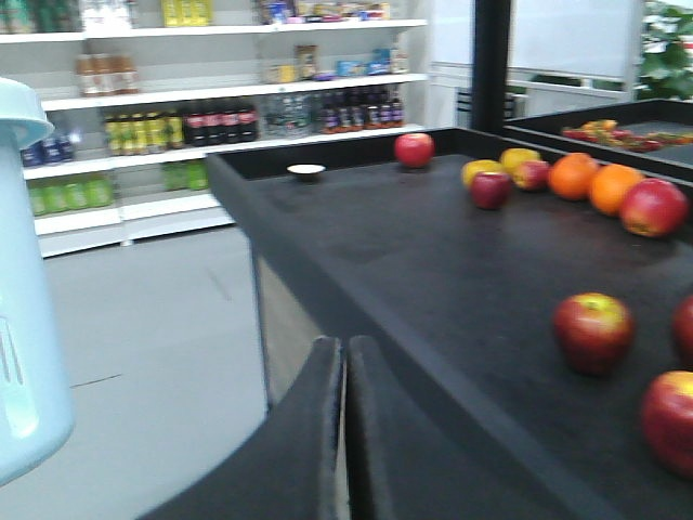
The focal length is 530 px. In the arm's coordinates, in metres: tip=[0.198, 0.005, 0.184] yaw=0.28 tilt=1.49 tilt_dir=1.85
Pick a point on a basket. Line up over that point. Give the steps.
Basket: at (27, 326)
Where the gripper would land: below the picture
Offset right in the picture: about -0.131 m
Offset up in the picture: about 0.094 m
Picture right, in the arm's axes = (cos(yaw), sin(yaw)) = (cos(0.28), sin(0.28)) = (0.961, 0.276)
Picture up, in the arm's axes = (-sin(yaw), cos(yaw)) = (-0.276, 0.961)
Move = offset right * picture right + offset up * picture up = -0.131 * (0.961, 0.276) + 0.094 * (-0.276, 0.961) = (-0.152, 0.054) m
New position = tip + move = (0.198, 0.005) + (-0.152, 0.054) = (0.046, 0.059) m
Distance to move = sqrt((-0.152)^2 + 0.054^2) = 0.161 m
Lined up before the move (within 0.02 m)? 0.161 >= 0.02, so no
